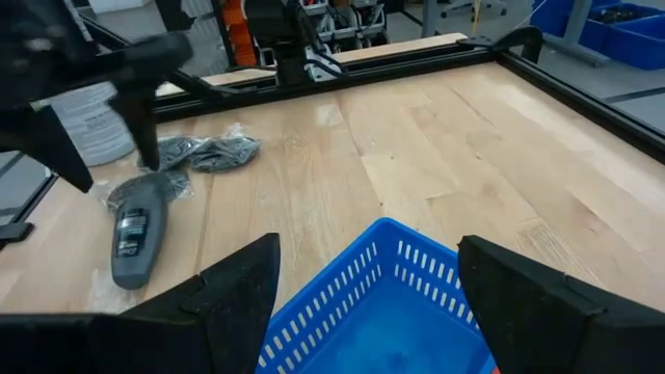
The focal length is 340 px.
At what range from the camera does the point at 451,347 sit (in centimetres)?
23.6

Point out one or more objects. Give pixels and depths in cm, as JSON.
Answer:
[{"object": "blue basket", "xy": [384, 311], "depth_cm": 26.3}, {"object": "bottle", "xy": [136, 239], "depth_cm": 32.1}]

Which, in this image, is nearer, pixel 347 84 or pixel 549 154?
pixel 549 154

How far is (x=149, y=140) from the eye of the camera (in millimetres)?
262

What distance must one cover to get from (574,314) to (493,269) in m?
0.025

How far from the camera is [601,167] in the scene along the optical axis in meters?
0.365

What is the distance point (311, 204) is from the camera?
0.372m

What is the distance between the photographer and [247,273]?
0.078 meters

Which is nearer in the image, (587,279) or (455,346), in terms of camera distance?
(455,346)

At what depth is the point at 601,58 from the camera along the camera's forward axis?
242.6cm

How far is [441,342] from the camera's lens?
0.786 feet

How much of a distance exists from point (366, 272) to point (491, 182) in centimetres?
19.3

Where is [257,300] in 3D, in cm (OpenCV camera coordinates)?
(-1.9, 2.8, 8.4)

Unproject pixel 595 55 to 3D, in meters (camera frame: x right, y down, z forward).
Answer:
(1.943, -0.984, 2.468)

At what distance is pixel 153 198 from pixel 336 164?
217mm

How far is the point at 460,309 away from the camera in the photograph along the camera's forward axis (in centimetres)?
24.3

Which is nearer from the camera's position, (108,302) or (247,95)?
(108,302)
